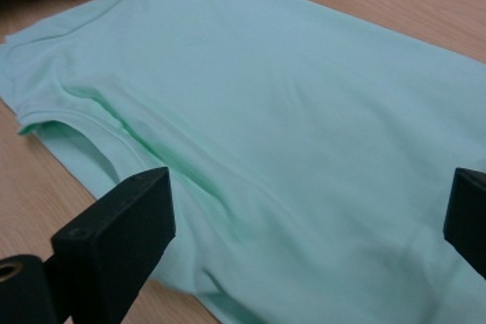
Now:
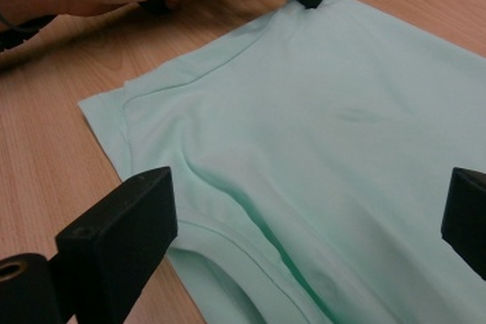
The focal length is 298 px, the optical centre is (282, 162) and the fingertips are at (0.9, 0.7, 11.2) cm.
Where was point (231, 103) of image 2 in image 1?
[99, 44]
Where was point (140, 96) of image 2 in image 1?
[20, 45]
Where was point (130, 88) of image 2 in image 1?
[11, 40]
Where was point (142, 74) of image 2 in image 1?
[22, 29]
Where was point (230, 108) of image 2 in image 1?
[98, 48]
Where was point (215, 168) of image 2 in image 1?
[82, 86]
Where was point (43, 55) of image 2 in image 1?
out of view
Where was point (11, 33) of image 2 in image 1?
out of view
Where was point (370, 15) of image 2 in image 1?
out of view
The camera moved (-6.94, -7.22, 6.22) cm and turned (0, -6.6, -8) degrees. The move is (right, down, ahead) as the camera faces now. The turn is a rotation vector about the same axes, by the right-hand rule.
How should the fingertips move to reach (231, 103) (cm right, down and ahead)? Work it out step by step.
Same point in image 1: (99, 44)
Lens distortion: small
Without the rotation = (99, 44) rotated by (0, 6.6, 8) degrees = (160, 30)
Shift in y = 30 − 103 = -73 px
Pixels from centre = 30 − 162 = -132 px
Depth = (focal length × move down − pixels from centre × move ahead) ÷ shift = (298 × (-7.22) − (-132) × 6.22) ÷ (-73) = (-2151.56 − (-821.04)) ÷ (-73) = -1330.52 ÷ (-73) = 18.2 cm
Right of the camera = (x − centre x) × depth ÷ focal length = (231 − 282) × 18.2 ÷ 298 = -3.1 cm
Down from the camera = (y − centre y) × depth ÷ focal length = (103 − 162) × 18.2 ÷ 298 = -3.6 cm
From the fingertips = (right, down, depth) − fingertips = (-3.1, -3.6, 18.2) − (0.9, 0.7, 11.2) = (-4.0, -4.3, 7.0) cm
Is that point where the fingertips would close? no
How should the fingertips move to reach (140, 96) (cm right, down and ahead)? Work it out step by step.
Same point in image 1: (20, 45)
Lens distortion: small
Without the rotation = (20, 45) rotated by (0, 6.6, 8) degrees = (92, 25)
Shift in y = 25 − 96 = -71 px
Pixels from centre = 25 − 162 = -137 px
Depth = (focal length × move down − pixels from centre × move ahead) ÷ shift = (298 × (-7.22) − (-137) × 6.22) ÷ (-71) = (-2151.56 − (-852.14)) ÷ (-71) = -1299.42 ÷ (-71) = 18.3 cm
Right of the camera = (x − centre x) × depth ÷ focal length = (140 − 282) × 18.3 ÷ 298 = -8.7 cm
Down from the camera = (y − centre y) × depth ÷ focal length = (96 − 162) × 18.3 ÷ 298 = -4.1 cm
From the fingertips = (right, down, depth) − fingertips = (-8.7, -4.1, 18.3) − (0.9, 0.7, 11.2) = (-9.6, -4.8, 7.1) cm
Is that point where the fingertips would close? no
